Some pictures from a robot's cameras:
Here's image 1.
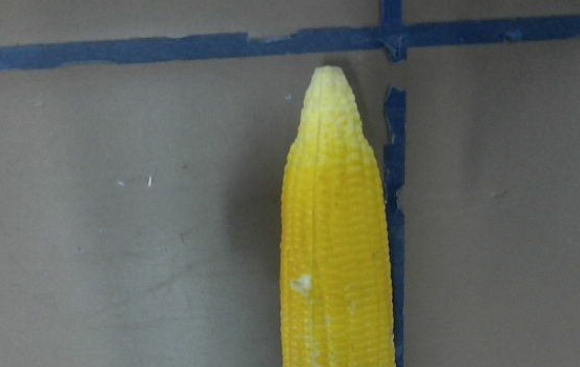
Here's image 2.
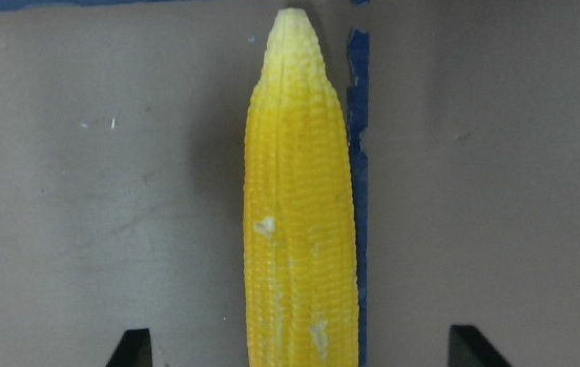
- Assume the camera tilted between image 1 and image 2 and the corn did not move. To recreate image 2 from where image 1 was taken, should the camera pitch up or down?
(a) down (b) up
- a
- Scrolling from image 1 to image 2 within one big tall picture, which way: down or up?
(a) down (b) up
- a
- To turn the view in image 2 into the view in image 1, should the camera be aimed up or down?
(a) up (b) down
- a
